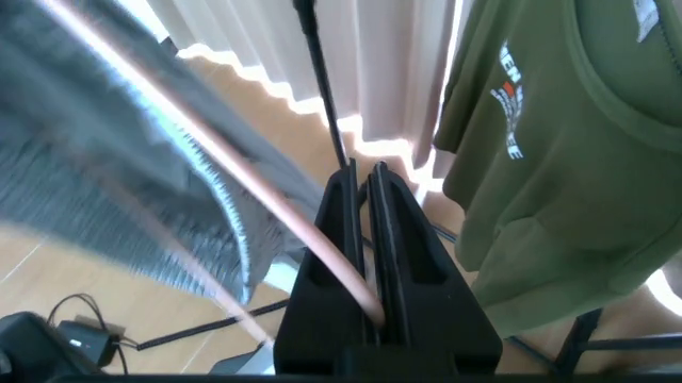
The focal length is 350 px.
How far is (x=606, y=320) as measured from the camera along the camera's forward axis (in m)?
0.893

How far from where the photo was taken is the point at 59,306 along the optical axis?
1260mm

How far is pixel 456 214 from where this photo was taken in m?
1.072

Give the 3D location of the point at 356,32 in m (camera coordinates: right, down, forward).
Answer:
(0.040, -0.325, 0.698)

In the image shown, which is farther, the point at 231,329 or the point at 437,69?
the point at 231,329

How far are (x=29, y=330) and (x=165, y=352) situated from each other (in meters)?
0.802

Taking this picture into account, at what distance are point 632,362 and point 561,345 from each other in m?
0.152

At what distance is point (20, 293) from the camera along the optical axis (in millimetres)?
1311

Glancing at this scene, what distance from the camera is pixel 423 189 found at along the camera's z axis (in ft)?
3.638

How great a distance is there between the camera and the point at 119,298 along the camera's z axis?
1227mm

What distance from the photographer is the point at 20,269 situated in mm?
1348

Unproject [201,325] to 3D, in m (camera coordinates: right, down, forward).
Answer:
(-0.442, 0.436, 1.135)

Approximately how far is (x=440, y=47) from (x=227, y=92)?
1.013m

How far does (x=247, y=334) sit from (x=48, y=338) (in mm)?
725

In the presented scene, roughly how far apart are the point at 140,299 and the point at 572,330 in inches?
53.21

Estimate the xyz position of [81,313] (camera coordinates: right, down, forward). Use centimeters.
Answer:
(-91.3, 43.3, 123.0)

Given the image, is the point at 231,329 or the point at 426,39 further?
the point at 231,329

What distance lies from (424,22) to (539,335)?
0.850 m

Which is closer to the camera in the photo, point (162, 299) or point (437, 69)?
point (437, 69)

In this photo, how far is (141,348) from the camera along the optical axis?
45.18 inches

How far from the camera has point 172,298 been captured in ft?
3.903
